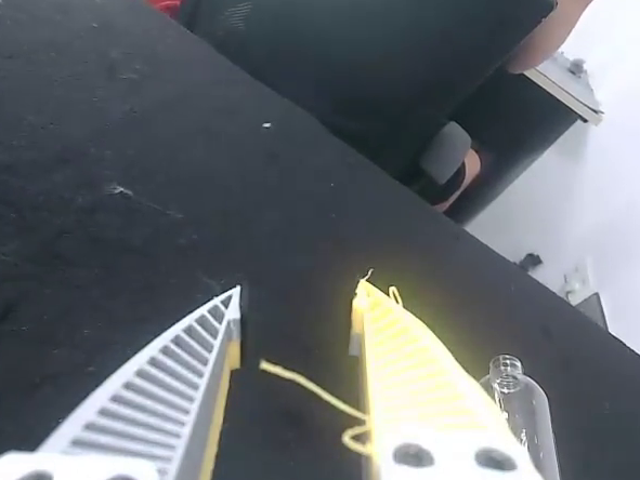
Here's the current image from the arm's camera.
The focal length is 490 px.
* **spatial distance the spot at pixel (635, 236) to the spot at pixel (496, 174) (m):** 0.459
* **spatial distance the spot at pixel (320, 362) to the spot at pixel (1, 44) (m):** 0.278
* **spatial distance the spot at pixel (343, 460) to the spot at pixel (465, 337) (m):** 0.146
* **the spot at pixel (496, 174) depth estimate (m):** 1.725
